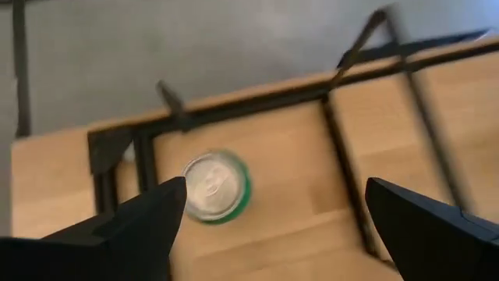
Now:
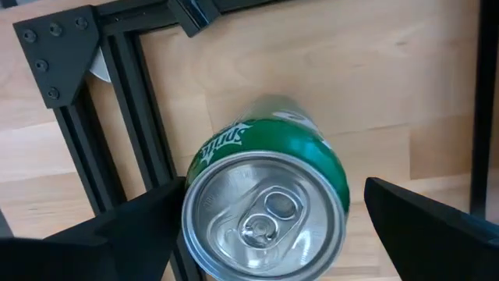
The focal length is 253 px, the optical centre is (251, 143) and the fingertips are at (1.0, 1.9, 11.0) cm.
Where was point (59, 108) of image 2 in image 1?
[98, 174]
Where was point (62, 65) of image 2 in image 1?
[108, 152]
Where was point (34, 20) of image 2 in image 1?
[100, 130]
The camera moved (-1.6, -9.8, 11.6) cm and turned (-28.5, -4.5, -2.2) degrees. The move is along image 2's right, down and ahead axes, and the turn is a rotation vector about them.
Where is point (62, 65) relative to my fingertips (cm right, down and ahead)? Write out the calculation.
Match in image 1: (108, 152)
Lens distortion: small
Without the rotation = (108, 152) rotated by (28.5, 4.5, 2.2) degrees = (121, 14)
Disparity in x = 121 - 62 = 59 px
Pixels from centre = 121 - 251 = -130 px
Depth = (focal length * move right - pixels from centre * move ahead) / disparity = (253 * (-1.6) - (-130) * 11.6) / 59 = (-404.8 - (-1508)) / 59 = 1103.2 / 59 = 18.7 cm
Right of the camera ~ -14.2 cm
Down from the camera ~ -5.8 cm
Offset = (right, down, depth) - fingertips = (-14.2, -5.8, 18.7) - (1.0, 1.9, 11.0) = (-15.2, -7.7, 7.7) cm
Between the fingers? no
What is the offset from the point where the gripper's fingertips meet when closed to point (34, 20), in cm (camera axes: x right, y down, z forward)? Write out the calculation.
Match in image 1: (100, 130)
Lens distortion: small
Without the rotation = (100, 130) rotated by (28.5, 4.5, 2.2) degrees = (106, -14)
Disparity in x = 106 - 34 = 72 px
Pixels from centre = 106 - 251 = -145 px
Depth = (focal length * move right - pixels from centre * move ahead) / disparity = (253 * (-1.6) - (-145) * 11.6) / 72 = (-404.8 - (-1682)) / 72 = 1277.2 / 72 = 17.7 cm
Right of the camera ~ -15.4 cm
Down from the camera ~ -8.7 cm
Offset = (right, down, depth) - fingertips = (-15.4, -8.7, 17.7) - (1.0, 1.9, 11.0) = (-16.4, -10.6, 6.7) cm
Between the fingers? no
